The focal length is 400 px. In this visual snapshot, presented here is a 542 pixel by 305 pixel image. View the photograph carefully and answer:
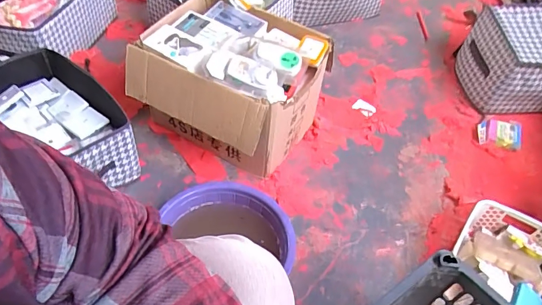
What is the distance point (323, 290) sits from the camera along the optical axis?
2.795 ft

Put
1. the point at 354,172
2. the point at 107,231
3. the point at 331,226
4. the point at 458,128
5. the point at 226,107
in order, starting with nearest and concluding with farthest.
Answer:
the point at 107,231 → the point at 226,107 → the point at 331,226 → the point at 354,172 → the point at 458,128

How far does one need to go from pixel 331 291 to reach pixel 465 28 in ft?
3.782

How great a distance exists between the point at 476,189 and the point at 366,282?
0.425 meters

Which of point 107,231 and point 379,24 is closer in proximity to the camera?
point 107,231

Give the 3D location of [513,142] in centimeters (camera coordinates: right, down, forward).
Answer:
(66.7, -2.2, 119.2)

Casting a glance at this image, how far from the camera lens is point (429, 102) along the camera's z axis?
128.1cm

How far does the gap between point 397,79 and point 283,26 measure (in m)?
0.503

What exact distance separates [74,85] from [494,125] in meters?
1.185

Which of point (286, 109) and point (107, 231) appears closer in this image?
point (107, 231)

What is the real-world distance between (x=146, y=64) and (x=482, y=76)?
1.004 metres

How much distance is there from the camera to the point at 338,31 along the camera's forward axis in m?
1.547

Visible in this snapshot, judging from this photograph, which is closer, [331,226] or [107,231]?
[107,231]

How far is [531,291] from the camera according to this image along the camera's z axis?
2.702 ft

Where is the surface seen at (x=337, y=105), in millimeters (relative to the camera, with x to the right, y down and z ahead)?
(197, -139, 1267)

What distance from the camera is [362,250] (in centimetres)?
92.9

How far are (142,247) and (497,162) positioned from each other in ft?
3.609

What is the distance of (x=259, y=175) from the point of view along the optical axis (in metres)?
1.044

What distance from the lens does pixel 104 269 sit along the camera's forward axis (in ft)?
0.875

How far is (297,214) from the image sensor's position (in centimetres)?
98.4

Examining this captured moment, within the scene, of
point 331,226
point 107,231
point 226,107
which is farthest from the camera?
point 331,226

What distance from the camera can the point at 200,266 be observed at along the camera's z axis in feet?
1.064

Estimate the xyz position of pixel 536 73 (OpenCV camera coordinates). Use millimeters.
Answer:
(692, -201, 1150)
